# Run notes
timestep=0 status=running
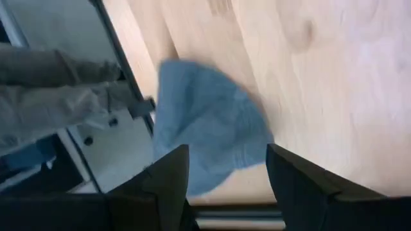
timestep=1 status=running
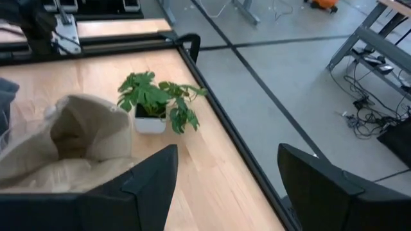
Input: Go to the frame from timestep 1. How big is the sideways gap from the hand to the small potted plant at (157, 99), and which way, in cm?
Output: 10 centimetres to the left to line up with the small potted plant at (157, 99).
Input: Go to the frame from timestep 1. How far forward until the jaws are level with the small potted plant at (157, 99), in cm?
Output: 27 centimetres more.
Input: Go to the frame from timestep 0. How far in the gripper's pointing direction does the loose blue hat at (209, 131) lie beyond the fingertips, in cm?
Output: Around 14 centimetres forward.
